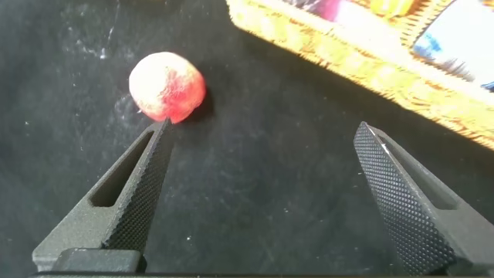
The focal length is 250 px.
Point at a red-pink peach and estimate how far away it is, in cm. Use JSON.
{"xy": [167, 87], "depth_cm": 22.4}
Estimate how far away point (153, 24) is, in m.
0.316
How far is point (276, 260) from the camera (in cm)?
23.5
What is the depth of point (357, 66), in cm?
21.7
